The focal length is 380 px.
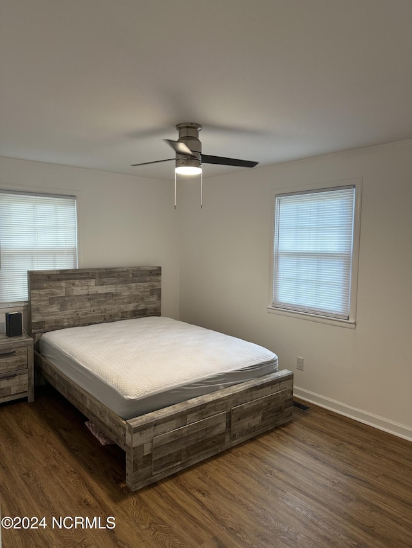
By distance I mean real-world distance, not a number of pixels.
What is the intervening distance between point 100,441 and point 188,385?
0.88 m

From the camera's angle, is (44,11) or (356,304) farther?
(356,304)

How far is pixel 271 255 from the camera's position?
4.09 metres

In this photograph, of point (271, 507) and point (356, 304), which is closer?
point (271, 507)

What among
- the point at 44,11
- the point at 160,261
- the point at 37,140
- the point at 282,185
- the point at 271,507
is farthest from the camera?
the point at 160,261

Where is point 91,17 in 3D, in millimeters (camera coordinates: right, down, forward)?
(-412, -928, 1356)

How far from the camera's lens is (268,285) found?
13.6 feet

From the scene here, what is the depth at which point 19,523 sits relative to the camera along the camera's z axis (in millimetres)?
2096

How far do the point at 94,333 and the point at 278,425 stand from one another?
1990 mm

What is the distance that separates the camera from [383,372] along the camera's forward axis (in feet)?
10.6

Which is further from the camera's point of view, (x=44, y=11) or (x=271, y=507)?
(x=271, y=507)

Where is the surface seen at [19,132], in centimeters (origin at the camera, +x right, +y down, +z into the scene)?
(-141, -108, 285)

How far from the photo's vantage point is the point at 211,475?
256cm

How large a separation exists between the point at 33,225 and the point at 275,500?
3.45 meters

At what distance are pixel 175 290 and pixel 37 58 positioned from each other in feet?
12.8

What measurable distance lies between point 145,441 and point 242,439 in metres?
0.92

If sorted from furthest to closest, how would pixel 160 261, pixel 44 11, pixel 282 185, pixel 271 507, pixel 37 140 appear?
pixel 160 261
pixel 282 185
pixel 37 140
pixel 271 507
pixel 44 11

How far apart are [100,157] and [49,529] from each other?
3054 millimetres

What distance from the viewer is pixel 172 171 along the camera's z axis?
439 centimetres

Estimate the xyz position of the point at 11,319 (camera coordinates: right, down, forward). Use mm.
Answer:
(-1922, 451, 3715)

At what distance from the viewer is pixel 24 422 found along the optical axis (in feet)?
10.7

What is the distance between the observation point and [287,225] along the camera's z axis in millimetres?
3936

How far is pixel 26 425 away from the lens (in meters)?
3.22
